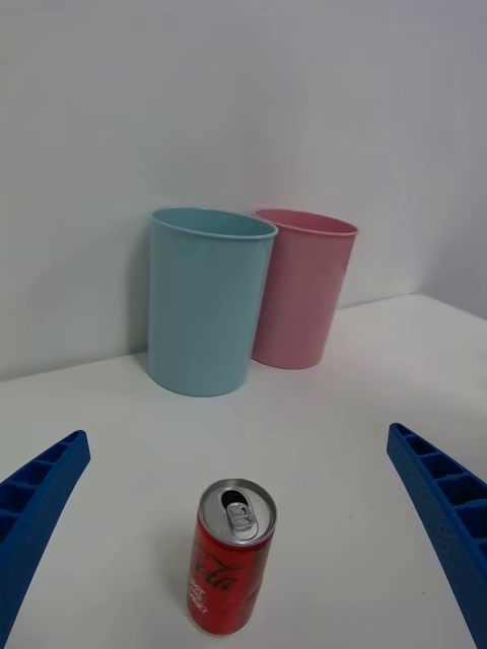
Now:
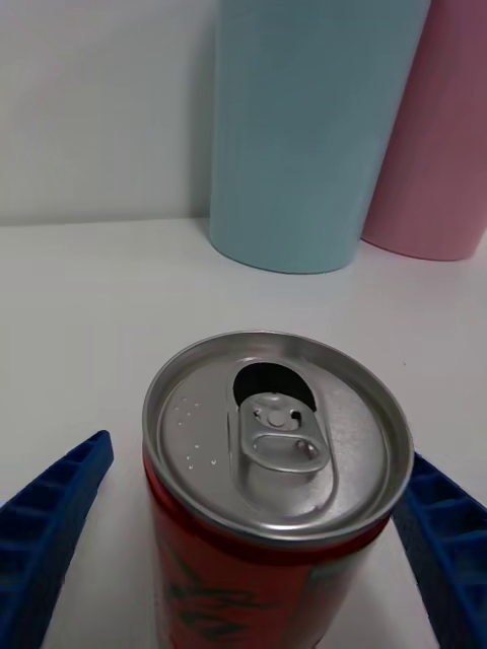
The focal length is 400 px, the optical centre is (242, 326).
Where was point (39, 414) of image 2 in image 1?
[87, 524]
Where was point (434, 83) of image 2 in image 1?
[281, 276]
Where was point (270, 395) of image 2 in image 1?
[234, 503]
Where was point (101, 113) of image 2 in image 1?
[68, 298]
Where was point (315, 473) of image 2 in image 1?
[251, 525]
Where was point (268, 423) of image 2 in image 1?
[236, 513]
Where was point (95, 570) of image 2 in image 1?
[153, 595]
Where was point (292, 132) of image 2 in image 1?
[205, 319]
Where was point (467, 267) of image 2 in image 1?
[316, 371]
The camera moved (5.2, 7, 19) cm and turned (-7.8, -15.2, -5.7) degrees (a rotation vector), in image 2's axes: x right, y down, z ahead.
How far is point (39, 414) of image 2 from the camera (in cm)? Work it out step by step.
In image 1: (87, 524)
Lens distortion: small
Corrected for the turn = (87, 524) rotated by (7.8, 15.2, 5.7) degrees = (191, 440)
Shift in x = 191 - 39 = 152 px
Pixels from centre = 191 - 242 = -51 px
Depth = (focal length · move right - pixels from centre · move ahead) / shift = (400 · 5.2 - (-51) · 19) / 152 = (2080 - (-969)) / 152 = 3049 / 152 = 20.1 cm
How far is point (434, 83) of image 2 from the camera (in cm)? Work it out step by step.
In image 1: (281, 276)
Lens distortion: small
Corrected for the turn = (281, 276) rotated by (7.8, 15.2, 5.7) degrees = (405, 224)
Shift in y = 224 - 83 = 141 px
Pixels from centre = 224 - 326 = -102 px
Depth = (focal length · move down - pixels from centre · move ahead) / shift = (400 · 7 - (-102) · 19) / 141 = (2800 - (-1938)) / 141 = 4738 / 141 = 33.6 cm
